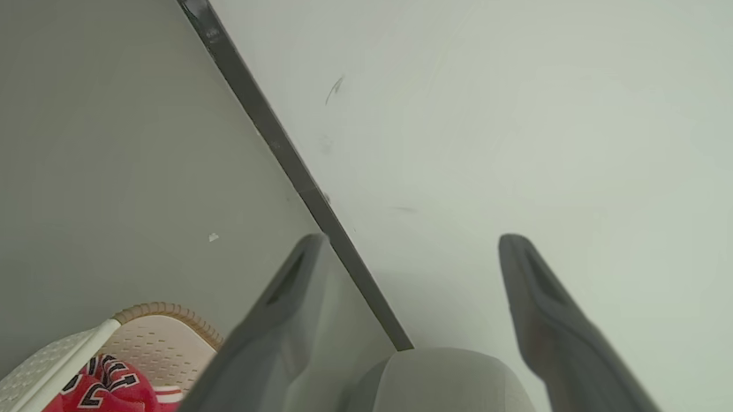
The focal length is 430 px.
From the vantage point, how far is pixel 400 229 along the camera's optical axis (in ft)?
2.863

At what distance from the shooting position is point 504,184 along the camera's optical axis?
75.3 cm

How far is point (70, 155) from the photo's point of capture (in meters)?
0.522

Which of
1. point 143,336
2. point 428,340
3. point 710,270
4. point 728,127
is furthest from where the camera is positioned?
point 428,340

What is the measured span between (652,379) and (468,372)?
1.690 feet

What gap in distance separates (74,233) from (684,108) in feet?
2.689

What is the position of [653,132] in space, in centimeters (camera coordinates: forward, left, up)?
(62.5, -45.1, 11.4)

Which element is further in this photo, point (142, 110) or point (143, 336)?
point (142, 110)

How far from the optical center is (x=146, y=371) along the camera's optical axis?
463 millimetres

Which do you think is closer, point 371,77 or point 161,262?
point 161,262

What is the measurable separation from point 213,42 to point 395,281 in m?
0.583

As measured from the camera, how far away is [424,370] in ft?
2.434

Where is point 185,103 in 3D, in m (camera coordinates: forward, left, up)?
(0.686, 0.271, 0.155)

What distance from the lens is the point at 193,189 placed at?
0.662 meters

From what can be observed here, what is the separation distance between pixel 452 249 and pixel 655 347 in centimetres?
47.9

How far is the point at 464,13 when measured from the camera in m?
0.617

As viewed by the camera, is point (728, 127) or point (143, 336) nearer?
point (143, 336)

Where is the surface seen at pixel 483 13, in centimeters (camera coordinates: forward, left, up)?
(60.9, -17.1, 28.3)

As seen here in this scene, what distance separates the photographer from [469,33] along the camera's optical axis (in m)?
0.630

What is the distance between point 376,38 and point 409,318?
0.630 m

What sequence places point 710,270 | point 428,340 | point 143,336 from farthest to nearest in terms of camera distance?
point 428,340
point 710,270
point 143,336

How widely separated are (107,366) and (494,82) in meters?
0.598

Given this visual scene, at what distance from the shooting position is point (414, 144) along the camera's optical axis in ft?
2.489
